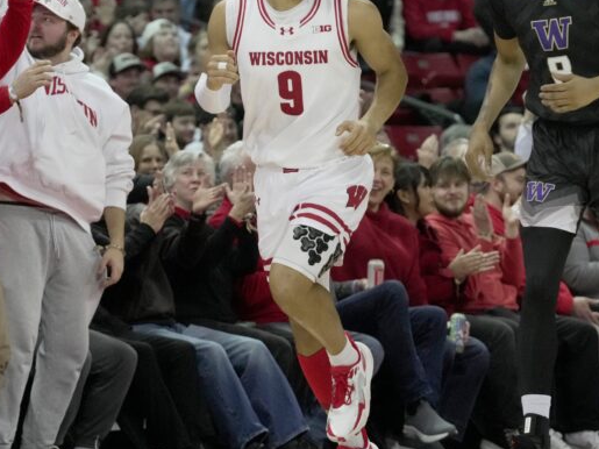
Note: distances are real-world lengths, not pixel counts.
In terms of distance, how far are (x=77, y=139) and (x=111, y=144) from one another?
55 cm

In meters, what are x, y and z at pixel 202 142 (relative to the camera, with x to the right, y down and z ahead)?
(-0.57, -0.49, 20.82)

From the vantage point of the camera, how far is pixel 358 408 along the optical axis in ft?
40.8

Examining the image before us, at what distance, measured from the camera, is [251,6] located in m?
12.8

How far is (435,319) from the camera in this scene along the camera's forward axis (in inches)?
709

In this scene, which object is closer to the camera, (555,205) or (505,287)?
(555,205)

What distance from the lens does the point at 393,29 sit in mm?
30999

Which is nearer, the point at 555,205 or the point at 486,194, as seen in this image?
the point at 555,205

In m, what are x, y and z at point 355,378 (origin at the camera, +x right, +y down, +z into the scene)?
(0.20, 0.55, 12.45)

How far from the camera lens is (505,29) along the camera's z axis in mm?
12638

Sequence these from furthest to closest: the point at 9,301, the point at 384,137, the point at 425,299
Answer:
the point at 384,137 > the point at 425,299 > the point at 9,301

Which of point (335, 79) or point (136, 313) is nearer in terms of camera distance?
point (335, 79)

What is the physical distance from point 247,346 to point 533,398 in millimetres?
4924

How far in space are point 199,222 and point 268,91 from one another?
3982 millimetres

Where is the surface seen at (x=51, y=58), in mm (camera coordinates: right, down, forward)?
(-1129, -756, 15978)

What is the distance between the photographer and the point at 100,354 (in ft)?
52.0

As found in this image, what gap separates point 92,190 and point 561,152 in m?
3.76

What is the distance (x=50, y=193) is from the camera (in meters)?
15.3

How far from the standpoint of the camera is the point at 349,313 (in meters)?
17.5

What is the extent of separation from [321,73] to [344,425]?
49.7 inches

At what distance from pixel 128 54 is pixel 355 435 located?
10380 millimetres

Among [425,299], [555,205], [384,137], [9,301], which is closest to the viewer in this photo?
[555,205]

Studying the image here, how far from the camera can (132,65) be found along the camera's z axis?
22.0 m
